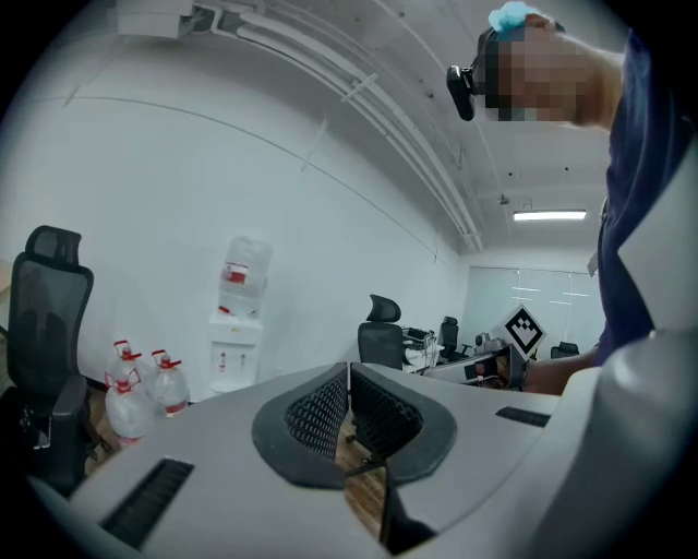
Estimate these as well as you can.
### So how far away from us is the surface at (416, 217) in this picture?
2.37 m

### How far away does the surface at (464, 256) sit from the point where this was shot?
3.64 m

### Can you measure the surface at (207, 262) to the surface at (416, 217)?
2.62 m

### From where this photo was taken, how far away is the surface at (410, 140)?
1.42 m

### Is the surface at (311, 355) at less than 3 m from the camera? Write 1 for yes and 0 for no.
1

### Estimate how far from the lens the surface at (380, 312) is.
1.04 m

